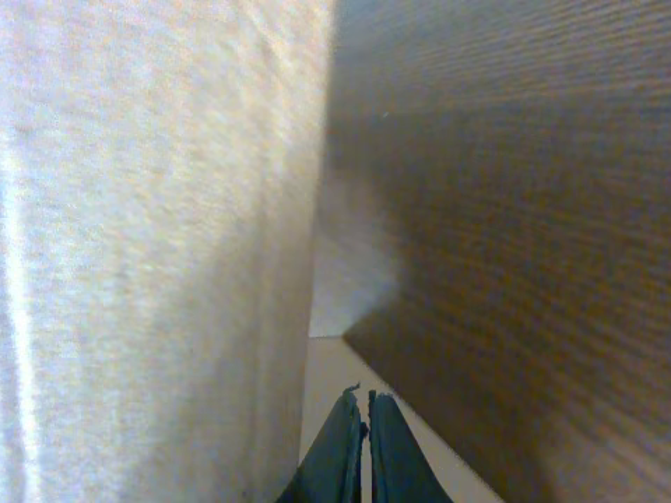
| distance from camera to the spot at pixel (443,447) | 194mm |
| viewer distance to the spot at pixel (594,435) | 131mm |
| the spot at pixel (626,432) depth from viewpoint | 121mm |
